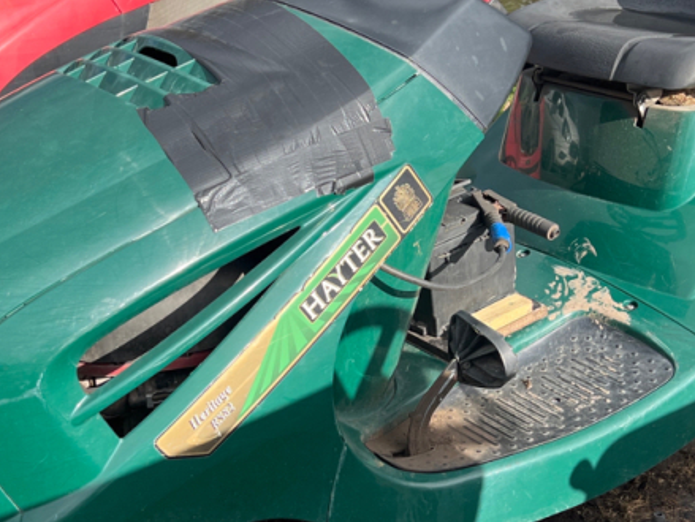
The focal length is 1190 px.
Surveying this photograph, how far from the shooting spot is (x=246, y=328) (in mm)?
1710

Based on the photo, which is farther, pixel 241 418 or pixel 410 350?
pixel 410 350

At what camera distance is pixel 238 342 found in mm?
1700

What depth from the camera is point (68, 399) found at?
1642mm

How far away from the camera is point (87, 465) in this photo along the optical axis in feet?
5.41

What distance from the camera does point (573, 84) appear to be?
256 cm

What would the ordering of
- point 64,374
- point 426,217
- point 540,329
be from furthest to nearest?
1. point 540,329
2. point 426,217
3. point 64,374

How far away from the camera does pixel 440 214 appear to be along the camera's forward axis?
197cm

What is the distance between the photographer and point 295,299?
1749 mm

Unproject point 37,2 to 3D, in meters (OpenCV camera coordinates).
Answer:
(-0.94, -0.78, 3.61)

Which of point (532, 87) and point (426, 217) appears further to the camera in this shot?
point (532, 87)

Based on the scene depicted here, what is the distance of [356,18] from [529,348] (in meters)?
0.77

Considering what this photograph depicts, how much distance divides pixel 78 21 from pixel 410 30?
1.98 meters

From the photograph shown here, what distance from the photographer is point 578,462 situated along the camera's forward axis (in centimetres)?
209

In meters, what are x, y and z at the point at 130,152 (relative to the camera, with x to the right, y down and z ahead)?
(-0.32, -0.16, 1.75)

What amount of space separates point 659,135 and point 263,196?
3.43 ft

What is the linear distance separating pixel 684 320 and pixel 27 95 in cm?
128

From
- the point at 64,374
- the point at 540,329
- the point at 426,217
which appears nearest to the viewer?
the point at 64,374

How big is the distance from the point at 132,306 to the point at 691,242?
124cm

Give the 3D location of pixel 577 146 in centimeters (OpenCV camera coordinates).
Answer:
(49, -24, 259)

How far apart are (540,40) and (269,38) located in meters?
0.79

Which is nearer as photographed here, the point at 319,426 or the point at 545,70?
the point at 319,426

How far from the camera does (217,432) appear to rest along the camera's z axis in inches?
67.0
